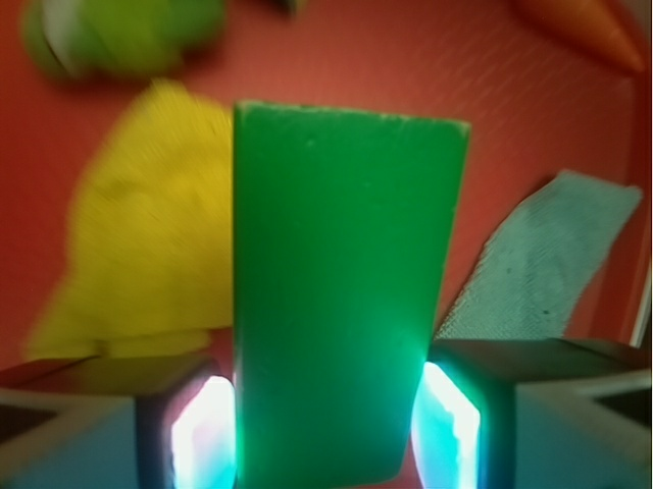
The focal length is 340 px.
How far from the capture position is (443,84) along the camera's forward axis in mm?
147

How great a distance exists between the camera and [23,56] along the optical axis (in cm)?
11.8

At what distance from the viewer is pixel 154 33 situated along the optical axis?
0.346 ft

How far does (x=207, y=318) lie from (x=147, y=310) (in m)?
0.022

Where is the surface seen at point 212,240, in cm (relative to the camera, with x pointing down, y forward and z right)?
(-0.3, 12.7, -3.7)

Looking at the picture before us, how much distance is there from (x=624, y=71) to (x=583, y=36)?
0.136 feet

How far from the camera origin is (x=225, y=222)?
0.132m

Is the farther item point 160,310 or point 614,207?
point 614,207

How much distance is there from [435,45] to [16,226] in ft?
0.629

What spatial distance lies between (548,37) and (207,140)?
0.174m

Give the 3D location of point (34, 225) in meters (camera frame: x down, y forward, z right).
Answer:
(-0.009, 0.126, -0.109)

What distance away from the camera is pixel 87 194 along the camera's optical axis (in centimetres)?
11.4

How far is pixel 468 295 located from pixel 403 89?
99mm

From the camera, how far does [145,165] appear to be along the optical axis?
11.5cm

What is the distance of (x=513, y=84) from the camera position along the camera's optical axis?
6.01 inches

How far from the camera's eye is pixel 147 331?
0.114m

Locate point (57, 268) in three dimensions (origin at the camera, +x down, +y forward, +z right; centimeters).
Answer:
(0.8, 12.9, -10.1)

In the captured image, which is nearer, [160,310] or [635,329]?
[160,310]

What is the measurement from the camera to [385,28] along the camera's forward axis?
140 millimetres

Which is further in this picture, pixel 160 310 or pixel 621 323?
pixel 621 323

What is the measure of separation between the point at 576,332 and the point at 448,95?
14.4 cm
